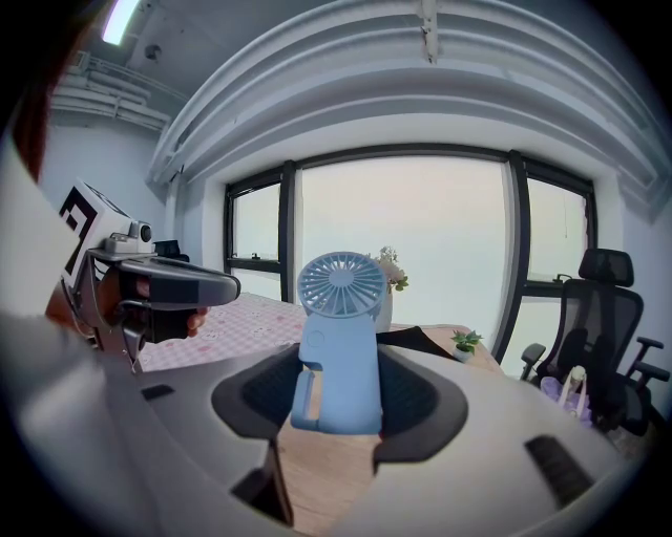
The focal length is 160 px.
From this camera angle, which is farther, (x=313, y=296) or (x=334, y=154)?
(x=334, y=154)

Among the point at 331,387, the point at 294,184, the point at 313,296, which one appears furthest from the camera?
the point at 294,184

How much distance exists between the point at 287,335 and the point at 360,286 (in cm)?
55.4

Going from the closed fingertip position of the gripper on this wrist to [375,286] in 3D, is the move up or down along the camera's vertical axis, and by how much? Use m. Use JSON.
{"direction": "up", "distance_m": 0.040}

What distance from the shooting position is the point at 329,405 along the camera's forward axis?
0.07m

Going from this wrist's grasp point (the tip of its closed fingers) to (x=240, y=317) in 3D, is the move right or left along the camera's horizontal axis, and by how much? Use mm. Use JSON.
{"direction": "left", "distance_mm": 461}

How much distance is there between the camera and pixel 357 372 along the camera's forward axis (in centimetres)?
7.7

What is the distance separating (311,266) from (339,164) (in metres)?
1.28

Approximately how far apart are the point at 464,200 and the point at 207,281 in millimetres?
1264

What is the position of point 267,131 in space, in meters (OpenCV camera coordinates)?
(-0.542, -1.024, 0.896)

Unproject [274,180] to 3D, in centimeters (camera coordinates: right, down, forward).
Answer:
(-58.8, -79.3, 125.7)

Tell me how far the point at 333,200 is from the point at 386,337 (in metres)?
1.02

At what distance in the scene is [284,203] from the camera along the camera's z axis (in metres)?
1.21

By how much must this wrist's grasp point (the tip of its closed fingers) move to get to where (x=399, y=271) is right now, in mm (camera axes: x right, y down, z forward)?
(191, -47, 368)

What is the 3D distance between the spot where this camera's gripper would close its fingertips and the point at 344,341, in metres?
0.02

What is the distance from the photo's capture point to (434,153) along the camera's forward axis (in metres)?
0.83

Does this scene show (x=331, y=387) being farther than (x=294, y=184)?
No

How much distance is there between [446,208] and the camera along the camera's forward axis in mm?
888

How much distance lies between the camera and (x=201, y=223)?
51.81 inches

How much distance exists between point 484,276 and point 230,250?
2.35 metres

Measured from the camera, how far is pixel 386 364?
0.08 m

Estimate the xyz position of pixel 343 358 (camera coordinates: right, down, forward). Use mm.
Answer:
(2, 51, 83)

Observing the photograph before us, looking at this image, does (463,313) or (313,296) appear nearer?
(313,296)

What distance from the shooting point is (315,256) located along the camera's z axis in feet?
4.20

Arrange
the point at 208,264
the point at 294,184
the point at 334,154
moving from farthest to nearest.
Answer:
the point at 208,264 > the point at 294,184 > the point at 334,154

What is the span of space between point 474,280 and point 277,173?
1.76 m

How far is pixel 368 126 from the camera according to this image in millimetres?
728
